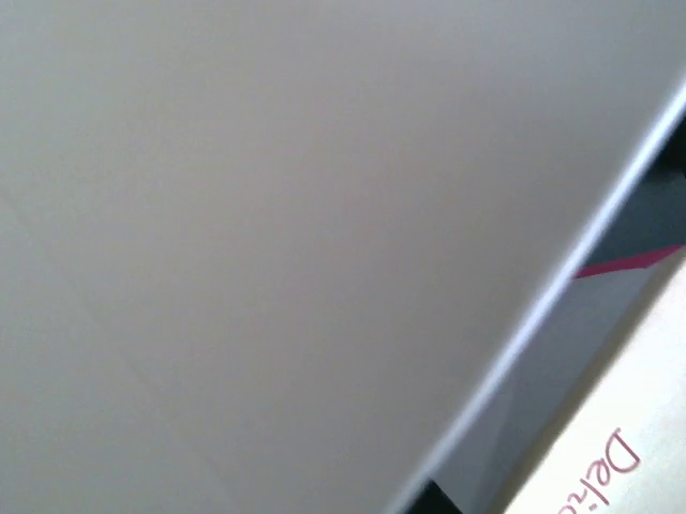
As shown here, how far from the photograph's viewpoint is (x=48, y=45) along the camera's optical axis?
10.3 cm

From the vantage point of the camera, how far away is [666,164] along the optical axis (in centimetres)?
24.2

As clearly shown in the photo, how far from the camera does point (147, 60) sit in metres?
0.11

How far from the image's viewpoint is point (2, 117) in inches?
4.02

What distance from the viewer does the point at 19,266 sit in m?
0.11

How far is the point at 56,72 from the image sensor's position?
105mm

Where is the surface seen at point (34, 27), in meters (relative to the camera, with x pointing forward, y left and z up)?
(0.101, 0.075, 0.057)

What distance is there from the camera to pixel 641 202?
240 millimetres

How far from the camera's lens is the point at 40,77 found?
0.10 m

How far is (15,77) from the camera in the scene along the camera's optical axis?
0.334 ft

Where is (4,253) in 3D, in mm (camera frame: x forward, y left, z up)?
(108, 88, 2)

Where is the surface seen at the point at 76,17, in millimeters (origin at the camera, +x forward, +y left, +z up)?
(105, 67, 61)
